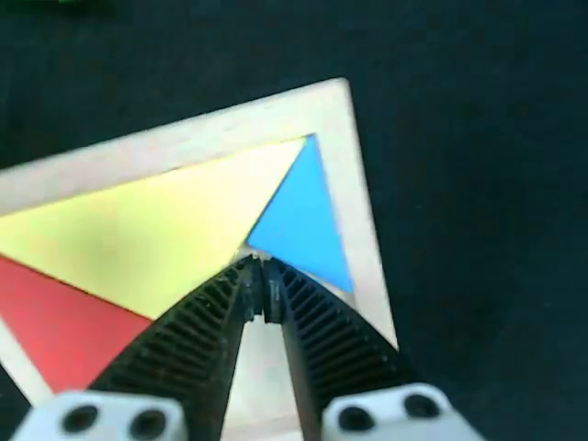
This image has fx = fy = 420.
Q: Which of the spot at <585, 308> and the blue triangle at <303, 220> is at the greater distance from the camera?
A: The spot at <585, 308>
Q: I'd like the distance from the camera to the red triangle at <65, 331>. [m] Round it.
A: 0.13 meters
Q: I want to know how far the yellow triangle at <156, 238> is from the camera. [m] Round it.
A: 0.12 meters
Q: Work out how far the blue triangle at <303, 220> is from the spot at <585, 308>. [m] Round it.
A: 0.11 meters
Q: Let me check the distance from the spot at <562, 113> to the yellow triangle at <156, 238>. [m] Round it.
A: 0.12 meters
